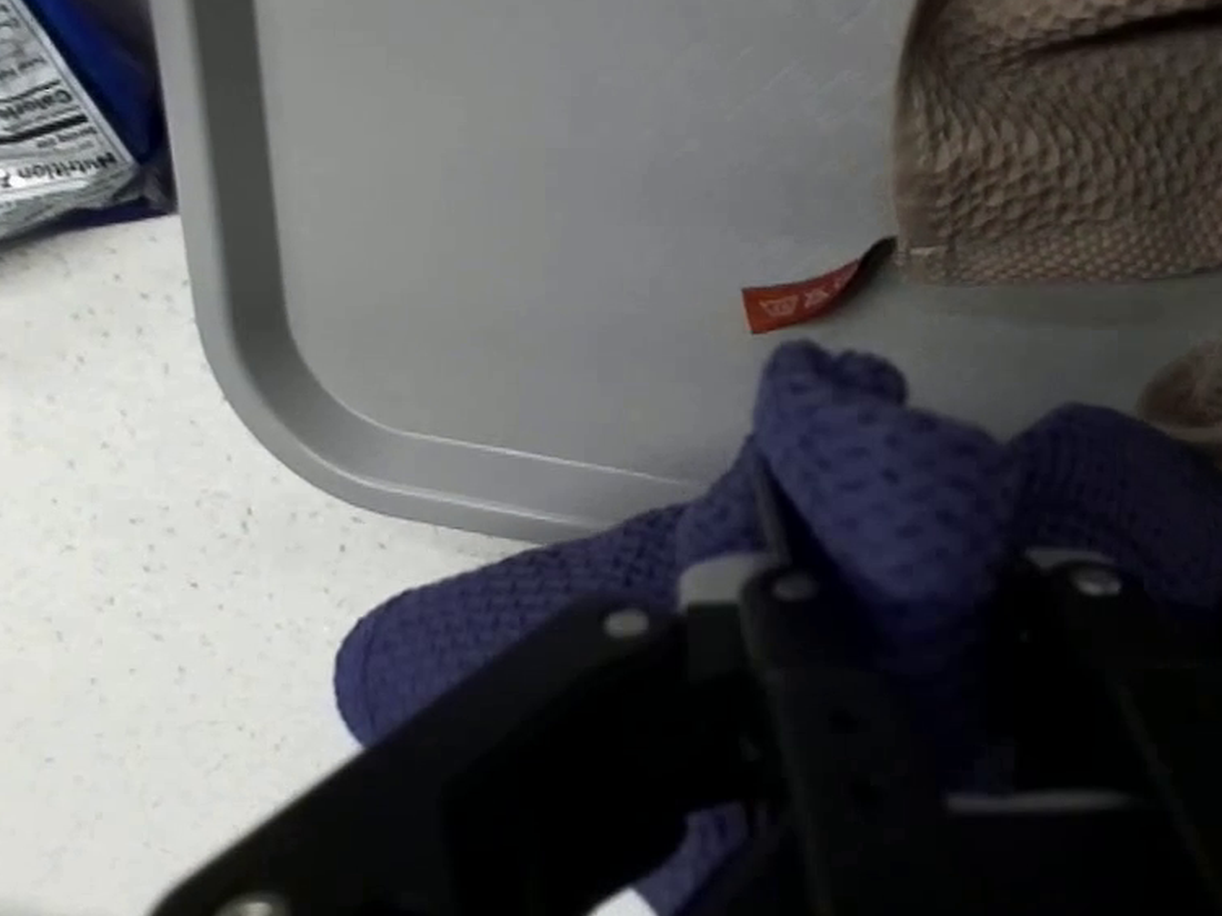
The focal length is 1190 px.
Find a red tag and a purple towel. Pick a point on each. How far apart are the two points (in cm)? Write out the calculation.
Red tag: pixel (803, 300), depth ≈ 29.7 cm
Purple towel: pixel (885, 485), depth ≈ 13.9 cm
Offset across the image ≈ 3.8 cm
Depth offset = 29.7 - 13.9 = 15.8 cm
Distance = √(offset across the image² + depth offset²) = √(3.8² + 15.8²) = 16.3 cm
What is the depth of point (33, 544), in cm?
42.1
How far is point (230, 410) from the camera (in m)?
0.37
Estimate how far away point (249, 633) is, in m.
0.42
